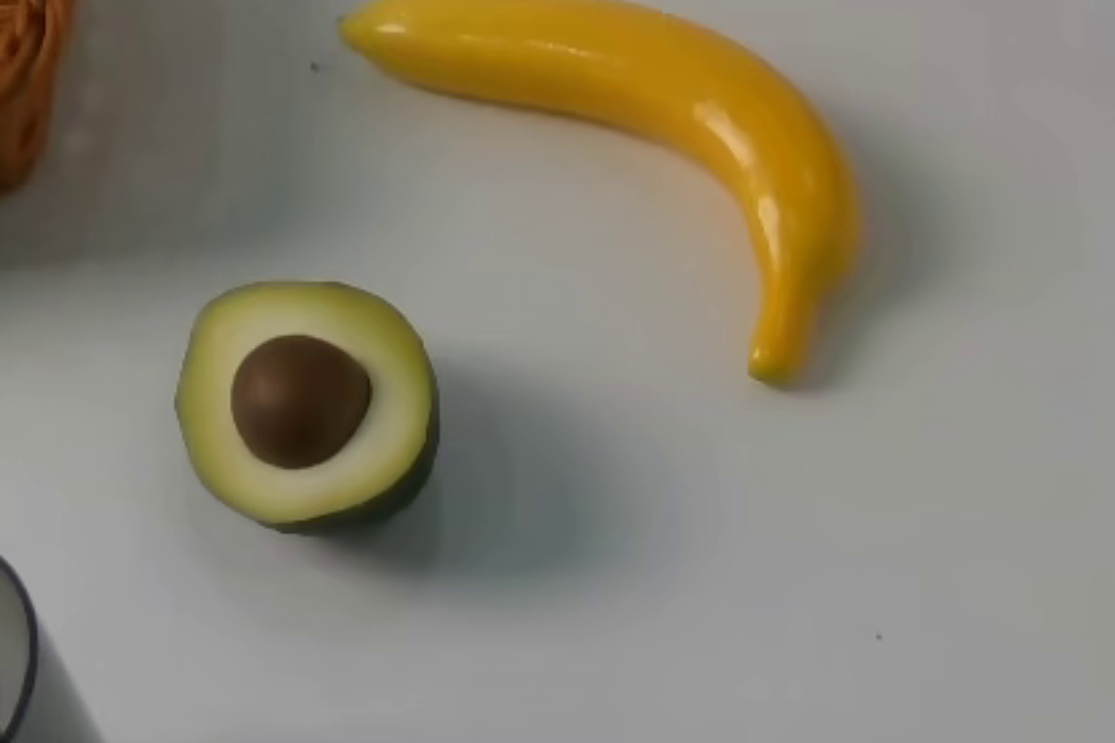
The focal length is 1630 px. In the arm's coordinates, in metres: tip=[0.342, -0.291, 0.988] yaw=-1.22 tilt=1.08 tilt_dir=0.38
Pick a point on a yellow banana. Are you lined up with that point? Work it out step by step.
Yellow banana: at (644, 108)
Where the gripper would land, going straight down: below the picture
Gap right in the picture ≈ 0.015 m
Gap up in the picture ≈ 0.294 m
Picture right, in the arm's axes = (cos(yaw), sin(yaw)) = (cos(-1.22), sin(-1.22)) = (0.344, -0.939)
Picture up, in the arm's axes = (-sin(yaw), cos(yaw)) = (0.939, 0.344)
Move = gap right × picture right + gap up × picture up = 0.015 × (0.344, -0.939) + 0.294 × (0.939, 0.344) = (0.281, 0.087) m
Goal = tip + move = (0.342, -0.291) + (0.281, 0.087) = (0.623, -0.204) m
Distance to move = √(0.281² + 0.087²) = 0.294 m
Lined up (within 0.02 m)? 0.294 ≥ 0.02, so no
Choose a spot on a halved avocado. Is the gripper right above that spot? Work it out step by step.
Halved avocado: at (306, 401)
Where the gripper would land, going straight down: below the picture
Gap right in the picture ≈ -0.073 m
Gap up in the picture ≈ 0.165 m
Picture right, in the arm's axes = (cos(yaw), sin(yaw)) = (cos(-1.22), sin(-1.22)) = (0.344, -0.939)
Picture up, in the arm's axes = (-sin(yaw), cos(yaw)) = (0.939, 0.344)
Move = gap right × picture right + gap up × picture up = -0.073 × (0.344, -0.939) + 0.165 × (0.939, 0.344) = (0.130, 0.125) m
Goal = tip + move = (0.342, -0.291) + (0.130, 0.125) = (0.472, -0.166) m
Distance to move = √(0.130² + 0.125²) = 0.180 m
Lined up (within 0.02 m)? 0.180 ≥ 0.02, so no
